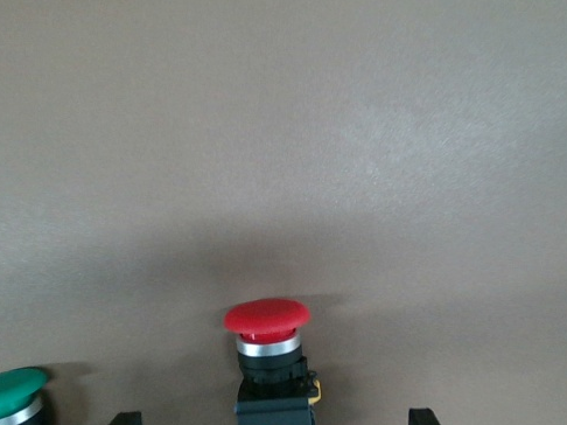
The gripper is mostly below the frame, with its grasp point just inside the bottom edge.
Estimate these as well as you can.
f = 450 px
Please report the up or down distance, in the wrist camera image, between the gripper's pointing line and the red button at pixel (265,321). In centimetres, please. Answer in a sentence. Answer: Offset is 2.7 cm up.
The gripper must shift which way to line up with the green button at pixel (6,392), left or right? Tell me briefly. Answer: Confirmed: left.
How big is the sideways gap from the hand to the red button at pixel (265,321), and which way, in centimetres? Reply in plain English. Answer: 0.6 cm left to line up with the red button at pixel (265,321).
